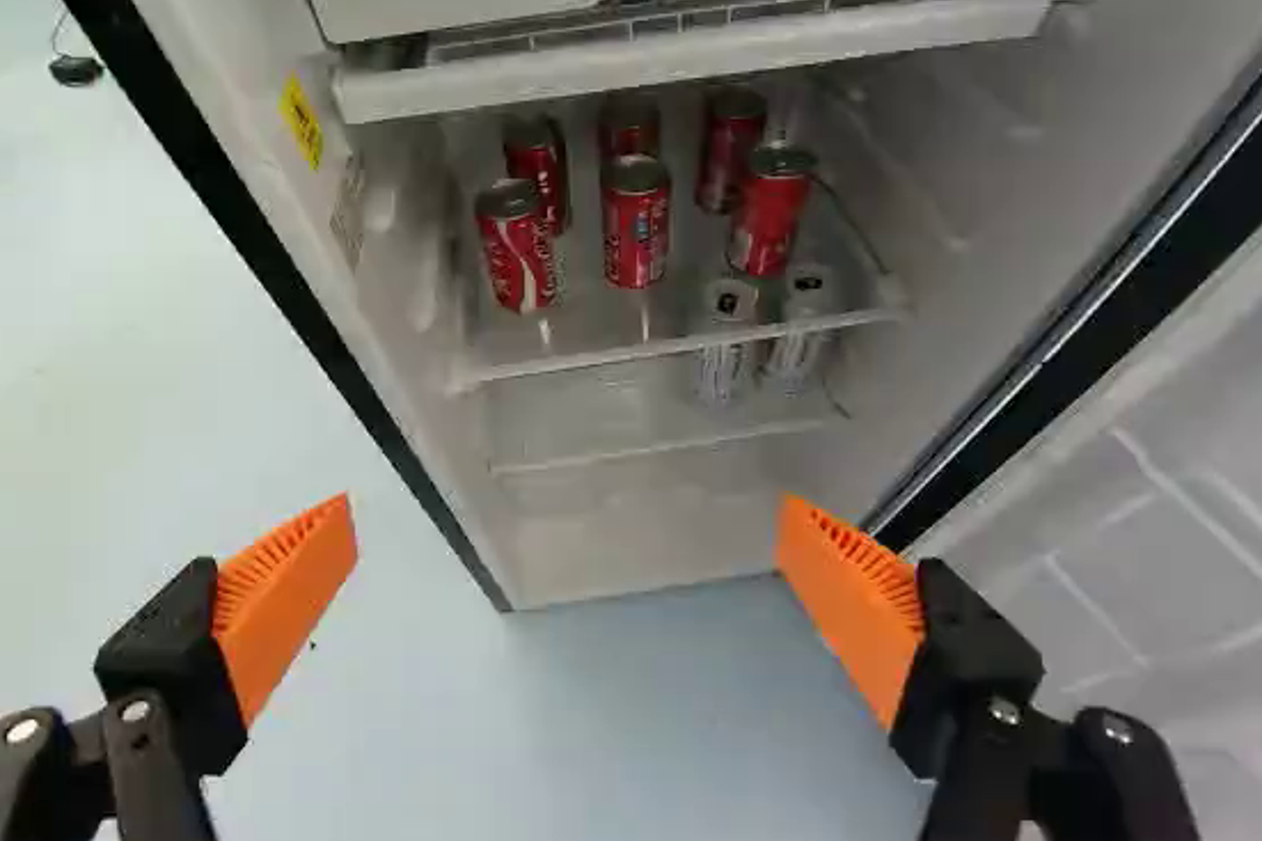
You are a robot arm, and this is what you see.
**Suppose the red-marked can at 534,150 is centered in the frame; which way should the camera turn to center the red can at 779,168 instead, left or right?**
Right

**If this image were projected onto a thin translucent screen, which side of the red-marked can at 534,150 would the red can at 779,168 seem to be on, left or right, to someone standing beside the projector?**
Right

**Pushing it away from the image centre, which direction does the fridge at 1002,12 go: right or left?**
Right

